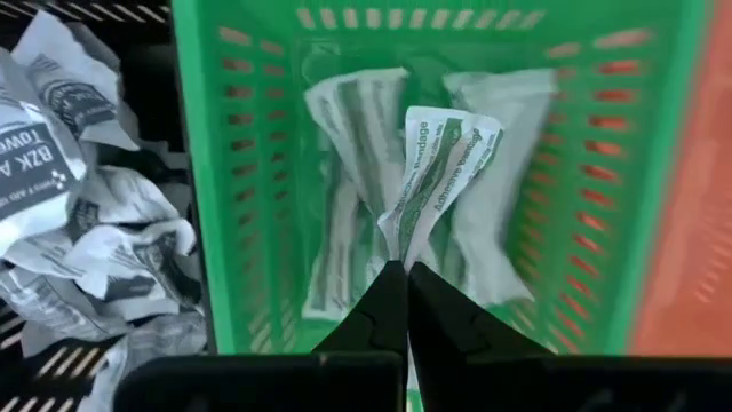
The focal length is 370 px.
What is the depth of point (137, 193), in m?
0.110
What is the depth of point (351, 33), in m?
0.122
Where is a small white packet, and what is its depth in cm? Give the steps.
Pixel: (72, 79)
Edges: (55, 113), (104, 64)
Size in the image = √((104 - 55)² + (113 - 64)²) = 69 px
Physical size ≈ 2.0 cm
Distance = focal length × physical size / size in the image = 370 × 2.0 / 69 = 10.7 cm
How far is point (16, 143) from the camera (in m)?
0.097
